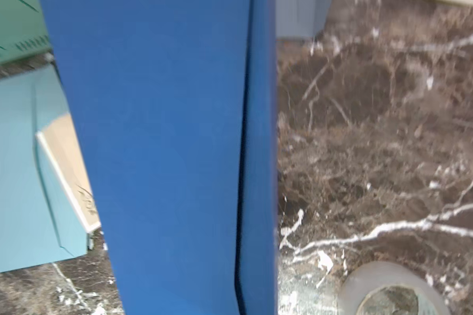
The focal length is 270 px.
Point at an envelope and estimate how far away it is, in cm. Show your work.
Position in the image: (39, 234)
Endpoints: (13, 76), (44, 262)
Span in pixels = sqrt((44 - 13)^2 + (262 - 76)^2) = 189 px
Real span ≈ 21.9 cm
Depth = focal length * real span / span in pixels = 270 * 21.9 / 189 = 31.3 cm
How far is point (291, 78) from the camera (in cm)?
29.6
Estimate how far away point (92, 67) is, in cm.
10.8
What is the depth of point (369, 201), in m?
0.289
